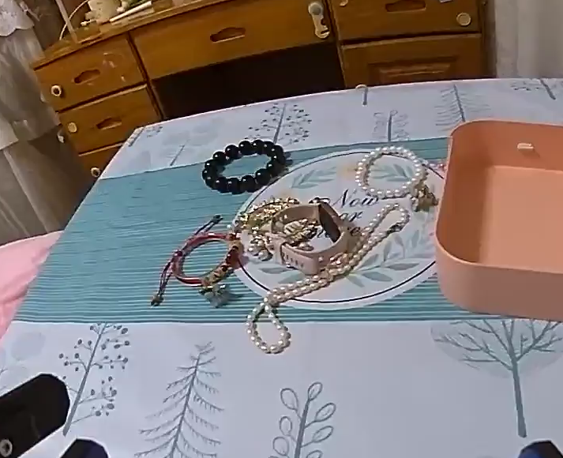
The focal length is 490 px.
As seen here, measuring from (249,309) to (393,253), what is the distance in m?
0.12

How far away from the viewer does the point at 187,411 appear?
0.31 metres

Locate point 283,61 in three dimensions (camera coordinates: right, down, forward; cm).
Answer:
(0.2, -42.3, 116.6)

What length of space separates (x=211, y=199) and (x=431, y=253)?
0.24 meters

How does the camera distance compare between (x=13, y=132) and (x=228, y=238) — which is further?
(x=13, y=132)

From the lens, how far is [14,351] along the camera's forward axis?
409 mm

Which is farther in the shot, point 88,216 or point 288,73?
point 288,73

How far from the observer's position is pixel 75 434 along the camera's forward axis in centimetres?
31.6

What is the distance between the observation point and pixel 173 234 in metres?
0.47

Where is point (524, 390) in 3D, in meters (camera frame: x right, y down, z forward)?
(0.147, 0.094, 0.253)

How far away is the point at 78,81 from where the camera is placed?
1.25 m

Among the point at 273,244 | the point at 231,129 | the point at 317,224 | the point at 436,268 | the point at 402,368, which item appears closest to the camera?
the point at 402,368

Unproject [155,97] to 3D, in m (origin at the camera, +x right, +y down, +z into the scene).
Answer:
(-0.342, -0.366, 1.263)

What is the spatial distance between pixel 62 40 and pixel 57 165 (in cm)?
40.2

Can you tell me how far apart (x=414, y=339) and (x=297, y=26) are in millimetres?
959

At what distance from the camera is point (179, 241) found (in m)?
0.46

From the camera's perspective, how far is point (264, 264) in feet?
1.31

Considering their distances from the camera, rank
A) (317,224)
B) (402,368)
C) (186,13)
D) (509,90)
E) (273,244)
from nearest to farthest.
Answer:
1. (402,368)
2. (273,244)
3. (317,224)
4. (509,90)
5. (186,13)

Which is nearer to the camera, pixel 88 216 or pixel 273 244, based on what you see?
pixel 273 244

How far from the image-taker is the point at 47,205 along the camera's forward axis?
1.42 metres

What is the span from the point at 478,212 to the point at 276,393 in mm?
218

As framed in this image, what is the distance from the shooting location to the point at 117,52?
3.886 ft

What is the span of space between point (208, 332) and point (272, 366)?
6.5 cm
